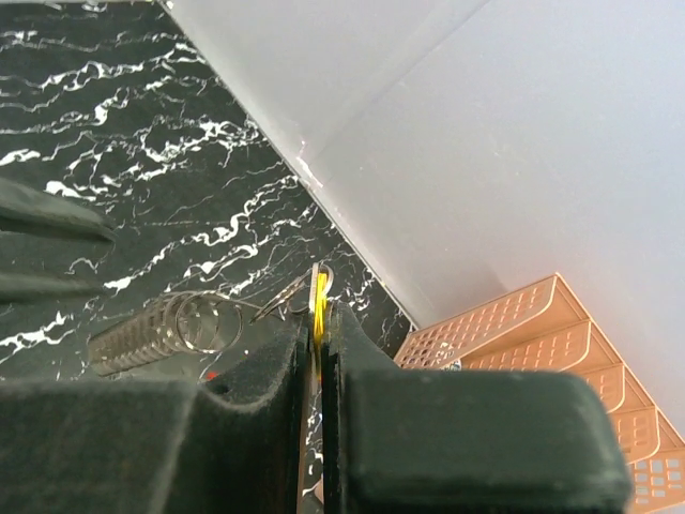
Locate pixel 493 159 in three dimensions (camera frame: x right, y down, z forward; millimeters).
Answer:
(214, -144, 595)

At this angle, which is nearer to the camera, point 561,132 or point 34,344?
point 34,344

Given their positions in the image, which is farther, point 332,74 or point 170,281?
point 332,74

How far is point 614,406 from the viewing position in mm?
521

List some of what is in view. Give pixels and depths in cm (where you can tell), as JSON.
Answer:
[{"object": "keyring", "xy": [151, 333]}, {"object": "yellow-orange key", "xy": [319, 290], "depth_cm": 12.2}]

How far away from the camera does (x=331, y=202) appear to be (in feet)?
2.456

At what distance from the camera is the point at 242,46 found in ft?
2.299

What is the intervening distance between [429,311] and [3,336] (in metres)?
0.604

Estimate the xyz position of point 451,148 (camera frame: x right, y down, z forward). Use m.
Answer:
(0.158, -0.165, 0.617)

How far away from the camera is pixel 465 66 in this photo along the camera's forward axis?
0.560 m

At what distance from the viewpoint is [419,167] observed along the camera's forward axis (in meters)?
0.654

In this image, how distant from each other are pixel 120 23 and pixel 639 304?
2.834 ft

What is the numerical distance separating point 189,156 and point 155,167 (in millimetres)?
59

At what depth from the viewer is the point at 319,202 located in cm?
73.9

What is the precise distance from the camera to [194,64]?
69.1cm

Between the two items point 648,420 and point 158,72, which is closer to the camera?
point 648,420

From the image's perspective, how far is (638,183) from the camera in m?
0.521

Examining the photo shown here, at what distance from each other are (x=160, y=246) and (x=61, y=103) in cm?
21.7
